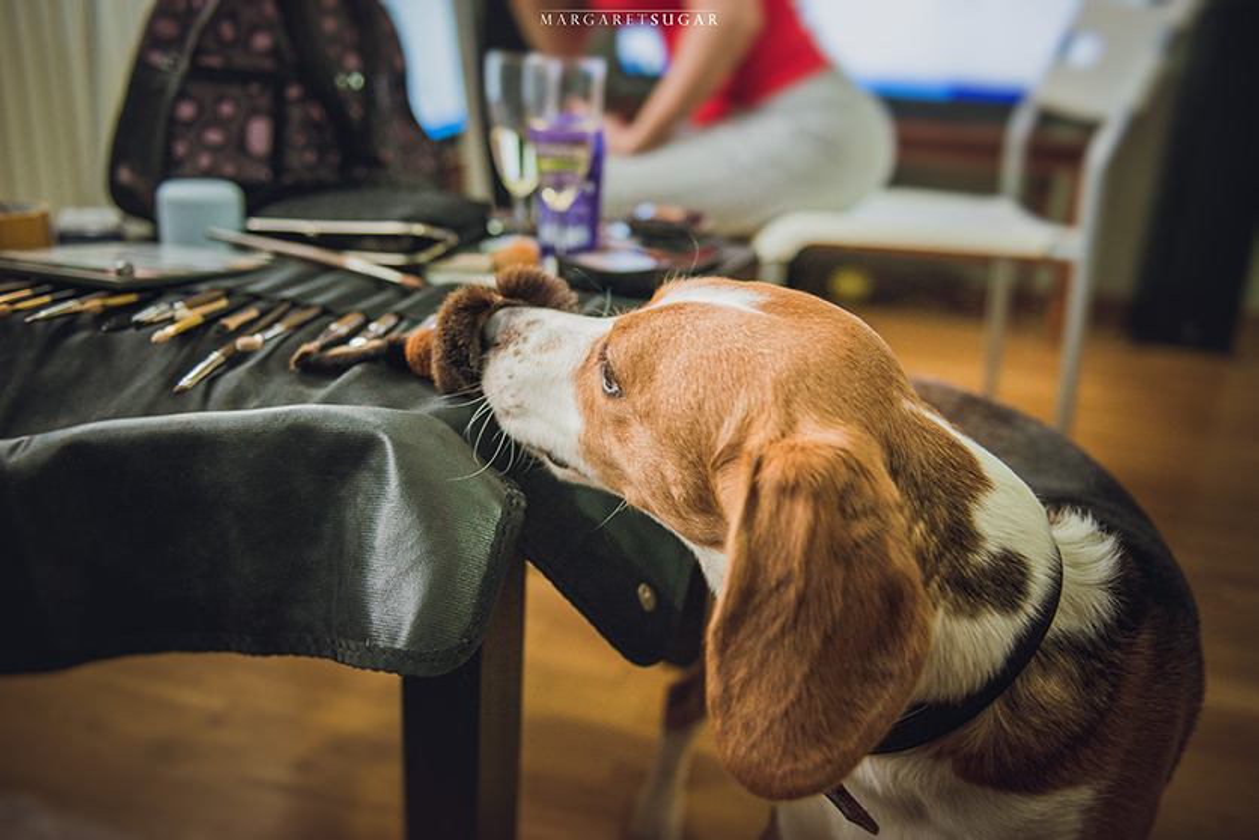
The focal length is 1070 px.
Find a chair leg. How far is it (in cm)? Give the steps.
Position in the image: (1071, 345)
Edges: (1062, 432), (1086, 256)
Size in pixels = sqrt((1086 - 1062)^2 + (432 - 256)^2) = 178 px
True size: about 25.3 cm
Depth = focal length * true size / size in pixels = 1070 * 25.3 / 178 = 152.1 cm
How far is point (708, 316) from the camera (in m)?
0.71
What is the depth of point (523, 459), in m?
0.76
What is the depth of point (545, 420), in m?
0.76
